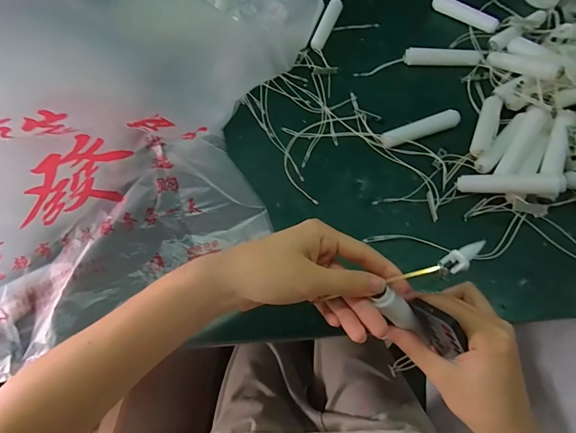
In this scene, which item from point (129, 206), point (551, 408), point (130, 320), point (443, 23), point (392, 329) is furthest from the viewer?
point (551, 408)

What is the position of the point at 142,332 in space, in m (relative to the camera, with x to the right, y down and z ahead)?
(-0.097, 0.077, 0.246)

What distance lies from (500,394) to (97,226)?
1.170 feet

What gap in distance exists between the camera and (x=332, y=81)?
18.19 inches

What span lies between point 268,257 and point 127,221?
18.1 cm

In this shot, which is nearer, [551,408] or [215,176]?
[215,176]

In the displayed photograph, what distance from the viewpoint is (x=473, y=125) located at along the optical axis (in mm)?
407

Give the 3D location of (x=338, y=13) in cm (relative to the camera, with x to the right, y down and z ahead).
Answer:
(7.0, -28.0, 50.8)

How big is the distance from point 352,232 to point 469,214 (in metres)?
0.12

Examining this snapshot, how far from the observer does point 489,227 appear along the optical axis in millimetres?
359

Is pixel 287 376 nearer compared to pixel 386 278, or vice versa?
pixel 386 278

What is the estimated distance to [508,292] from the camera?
1.091 ft

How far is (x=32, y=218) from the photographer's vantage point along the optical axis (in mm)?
304

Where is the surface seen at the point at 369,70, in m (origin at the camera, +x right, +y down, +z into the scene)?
(0.103, -0.184, 0.466)

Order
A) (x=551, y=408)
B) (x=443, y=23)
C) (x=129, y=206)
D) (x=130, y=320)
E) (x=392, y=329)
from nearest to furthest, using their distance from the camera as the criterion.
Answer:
(x=130, y=320) < (x=392, y=329) < (x=129, y=206) < (x=443, y=23) < (x=551, y=408)

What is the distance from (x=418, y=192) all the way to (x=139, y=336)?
0.29 meters

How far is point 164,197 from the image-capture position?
36.5 centimetres

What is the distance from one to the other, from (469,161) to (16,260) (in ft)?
1.48

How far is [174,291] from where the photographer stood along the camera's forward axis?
0.796 ft

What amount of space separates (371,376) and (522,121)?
38.5cm

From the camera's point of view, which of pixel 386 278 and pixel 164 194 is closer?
pixel 386 278

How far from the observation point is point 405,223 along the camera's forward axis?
37.3cm

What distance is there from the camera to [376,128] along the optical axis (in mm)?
417
